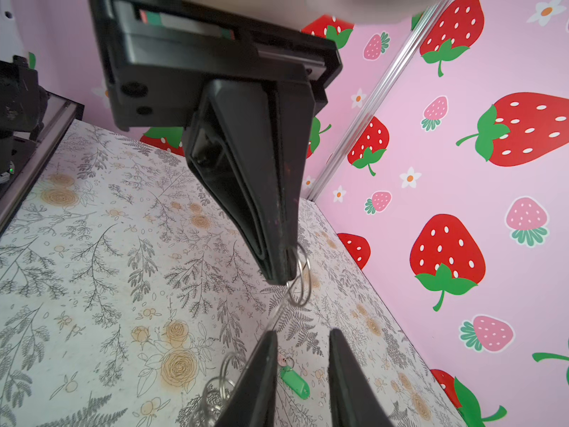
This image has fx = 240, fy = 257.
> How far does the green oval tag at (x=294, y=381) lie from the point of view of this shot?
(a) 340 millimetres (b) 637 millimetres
a
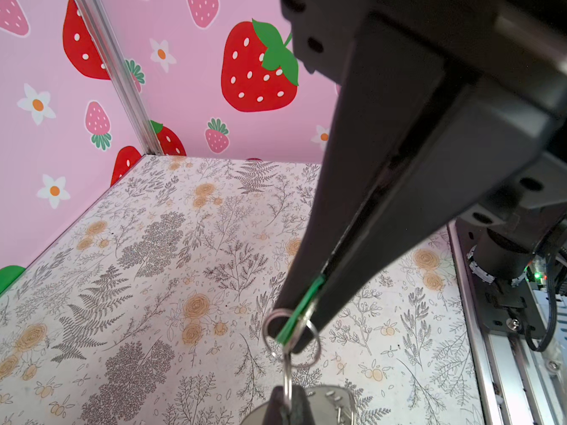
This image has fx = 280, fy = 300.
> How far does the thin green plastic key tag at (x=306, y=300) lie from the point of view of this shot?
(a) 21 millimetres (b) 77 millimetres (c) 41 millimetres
b
